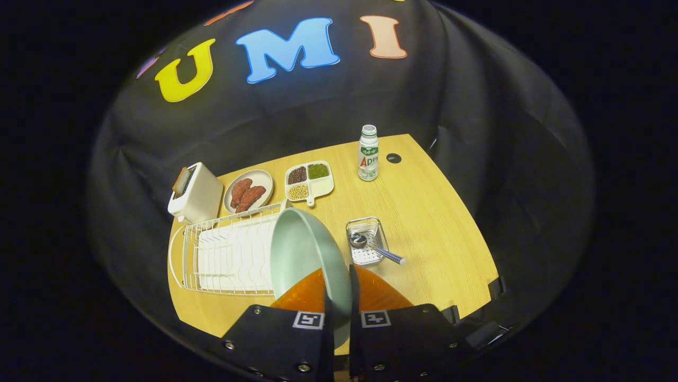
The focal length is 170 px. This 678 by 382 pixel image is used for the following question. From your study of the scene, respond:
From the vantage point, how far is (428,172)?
1.817 feet

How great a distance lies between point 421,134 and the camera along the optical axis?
32.88 inches

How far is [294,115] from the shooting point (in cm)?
60.4

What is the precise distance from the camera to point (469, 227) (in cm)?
40.3

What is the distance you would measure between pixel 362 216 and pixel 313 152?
0.38m

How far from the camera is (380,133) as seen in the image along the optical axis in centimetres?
79.0

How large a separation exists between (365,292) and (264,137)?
749 mm

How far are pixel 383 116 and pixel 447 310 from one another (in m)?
0.85

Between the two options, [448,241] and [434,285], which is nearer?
[434,285]

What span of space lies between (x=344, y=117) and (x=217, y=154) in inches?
23.76

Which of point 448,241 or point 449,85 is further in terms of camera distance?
point 449,85

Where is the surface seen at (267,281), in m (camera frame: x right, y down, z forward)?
(-0.189, 0.237, 0.353)

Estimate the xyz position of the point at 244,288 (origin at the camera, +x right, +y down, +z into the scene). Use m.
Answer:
(-0.260, 0.270, 0.341)

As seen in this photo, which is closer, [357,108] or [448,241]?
[448,241]

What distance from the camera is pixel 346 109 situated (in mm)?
637

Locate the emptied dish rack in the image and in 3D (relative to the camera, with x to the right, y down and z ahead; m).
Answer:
(227, 258), at (-0.333, 0.196, 0.387)

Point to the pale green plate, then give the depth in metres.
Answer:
(304, 255), 0.209 metres

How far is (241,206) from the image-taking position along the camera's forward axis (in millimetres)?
501

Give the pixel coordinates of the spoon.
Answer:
(370, 246)

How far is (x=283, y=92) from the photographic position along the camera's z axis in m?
0.50
